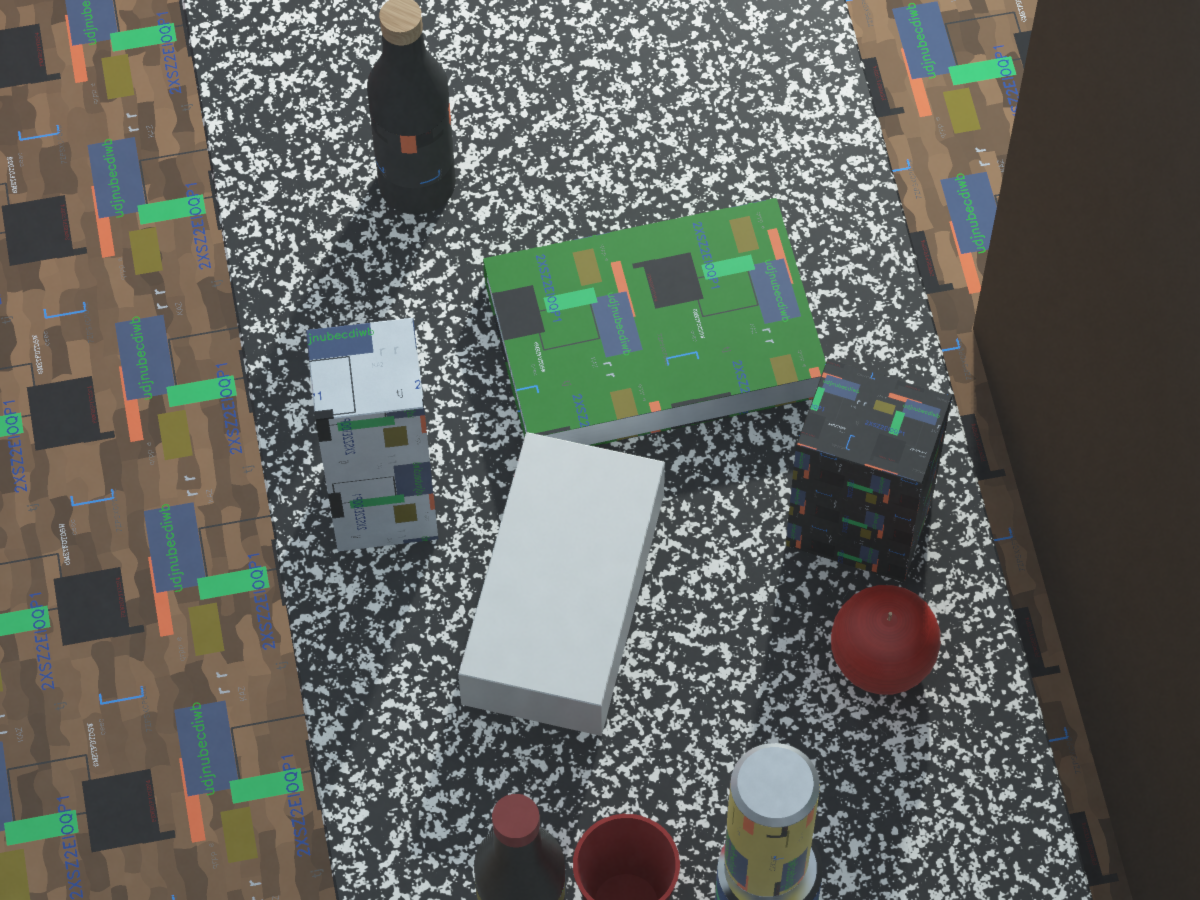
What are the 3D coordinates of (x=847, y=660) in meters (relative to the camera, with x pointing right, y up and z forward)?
(0.175, -0.148, 2.421)

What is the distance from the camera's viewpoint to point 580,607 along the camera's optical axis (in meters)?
2.43

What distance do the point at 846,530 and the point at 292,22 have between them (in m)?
0.63

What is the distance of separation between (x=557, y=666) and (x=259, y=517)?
1132 millimetres

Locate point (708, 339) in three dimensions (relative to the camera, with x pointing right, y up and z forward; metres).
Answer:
(0.081, 0.082, 2.553)

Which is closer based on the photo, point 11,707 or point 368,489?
point 368,489

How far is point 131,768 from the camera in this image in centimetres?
337.5

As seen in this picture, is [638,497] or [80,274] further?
[80,274]

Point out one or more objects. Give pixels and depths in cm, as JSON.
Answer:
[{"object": "bottle", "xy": [410, 115], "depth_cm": 251.6}]

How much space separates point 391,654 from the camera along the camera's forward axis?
2.48m

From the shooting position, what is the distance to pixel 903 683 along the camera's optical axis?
2.42 metres

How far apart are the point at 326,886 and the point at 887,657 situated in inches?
41.78

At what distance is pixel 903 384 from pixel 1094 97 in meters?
0.61

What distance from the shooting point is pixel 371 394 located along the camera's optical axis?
2.33 metres

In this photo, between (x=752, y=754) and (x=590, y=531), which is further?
(x=590, y=531)

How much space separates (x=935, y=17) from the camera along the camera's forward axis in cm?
376.2

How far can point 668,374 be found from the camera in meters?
2.54

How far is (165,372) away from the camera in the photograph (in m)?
3.57
